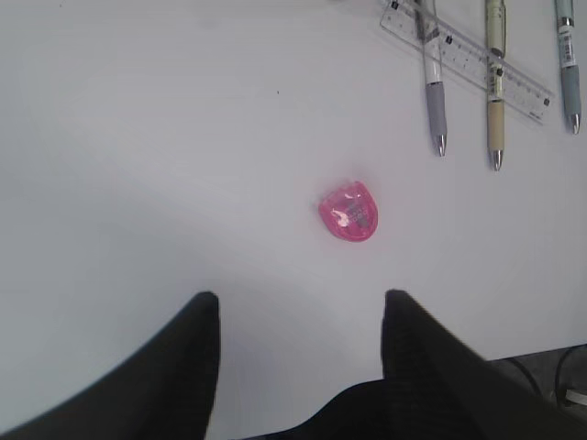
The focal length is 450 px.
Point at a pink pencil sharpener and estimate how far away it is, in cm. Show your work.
Location: (348, 212)
Endpoints: (335, 188), (366, 240)
Apparent span = √((366 - 335)² + (240 - 188)²) = 61 px
Actual span ≈ 4.2 cm
Depth = focal length · actual span / apparent span = 450 · 4.2 / 61 = 31.0 cm
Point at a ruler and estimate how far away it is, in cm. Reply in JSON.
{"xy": [468, 56], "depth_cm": 35.4}
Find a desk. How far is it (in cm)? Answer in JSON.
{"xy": [138, 137], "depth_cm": 29.3}
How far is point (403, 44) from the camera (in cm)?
34.2
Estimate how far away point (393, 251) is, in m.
0.346
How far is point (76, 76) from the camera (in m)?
0.282
